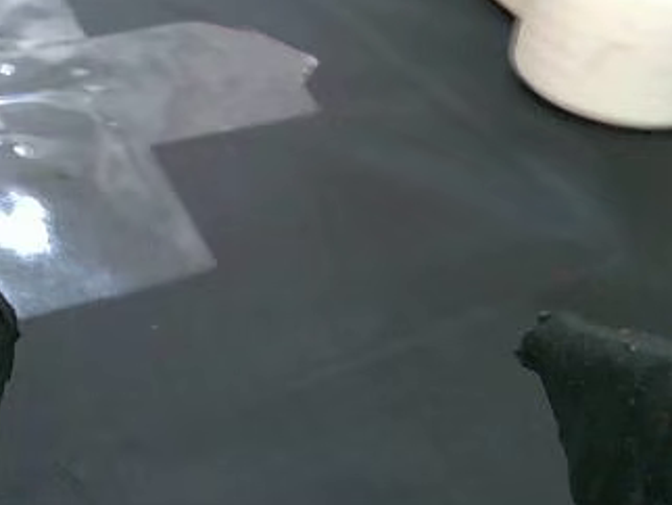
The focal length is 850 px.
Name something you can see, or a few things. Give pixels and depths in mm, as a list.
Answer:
- ribbed socket (654, 9): 255 mm

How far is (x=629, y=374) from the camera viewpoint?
0.089 m

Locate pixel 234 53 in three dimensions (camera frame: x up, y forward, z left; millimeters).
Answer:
(72, 300, 36)

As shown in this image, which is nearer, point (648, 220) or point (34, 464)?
point (34, 464)

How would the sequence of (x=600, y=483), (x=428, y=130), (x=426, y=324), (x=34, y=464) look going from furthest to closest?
1. (x=428, y=130)
2. (x=426, y=324)
3. (x=34, y=464)
4. (x=600, y=483)

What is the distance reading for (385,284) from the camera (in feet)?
0.730

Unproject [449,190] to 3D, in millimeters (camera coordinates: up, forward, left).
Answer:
(18, 256, -33)

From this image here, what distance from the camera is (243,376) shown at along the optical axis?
7.59 inches

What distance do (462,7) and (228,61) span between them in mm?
109

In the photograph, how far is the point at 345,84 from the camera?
0.963 ft

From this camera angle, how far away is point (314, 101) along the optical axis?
28.3 cm

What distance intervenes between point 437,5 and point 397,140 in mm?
104

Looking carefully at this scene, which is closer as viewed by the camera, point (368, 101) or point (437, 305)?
point (437, 305)

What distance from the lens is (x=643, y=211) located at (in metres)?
0.260

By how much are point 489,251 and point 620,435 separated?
15.0cm

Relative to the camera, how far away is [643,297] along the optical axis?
23.3 cm

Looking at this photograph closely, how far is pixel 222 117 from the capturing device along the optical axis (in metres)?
0.268

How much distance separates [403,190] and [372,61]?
74 millimetres
